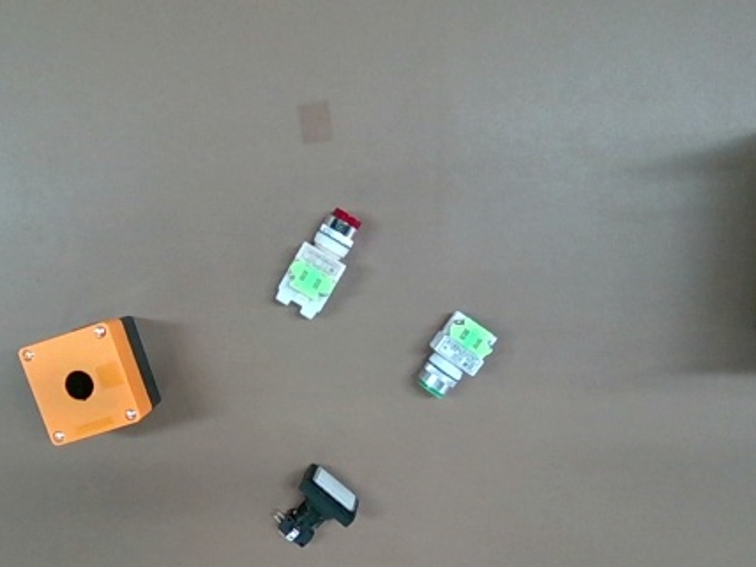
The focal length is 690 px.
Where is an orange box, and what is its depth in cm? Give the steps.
Pixel: (92, 385)
Edge pixels: (73, 330), (108, 430)
Span in pixels = √((108 - 73)² + (430 - 330)²) = 106 px
True span ≈ 7.6 cm
Depth = focal length × true span / span in pixels = 690 × 7.6 / 106 = 49.5 cm
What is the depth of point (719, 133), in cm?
50.6
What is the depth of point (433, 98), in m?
0.510
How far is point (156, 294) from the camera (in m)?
0.545
